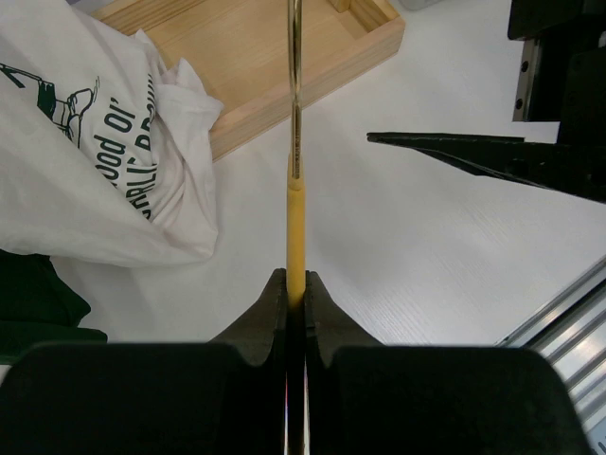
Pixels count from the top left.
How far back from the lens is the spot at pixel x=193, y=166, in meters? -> It's 0.38 meters away.
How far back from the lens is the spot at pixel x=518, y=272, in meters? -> It's 0.43 meters away.
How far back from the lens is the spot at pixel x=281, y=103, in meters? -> It's 0.44 meters away.
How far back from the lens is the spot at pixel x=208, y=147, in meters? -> It's 0.38 meters away.
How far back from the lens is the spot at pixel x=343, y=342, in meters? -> It's 0.08 meters away.
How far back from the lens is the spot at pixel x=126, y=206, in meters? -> It's 0.36 meters away.
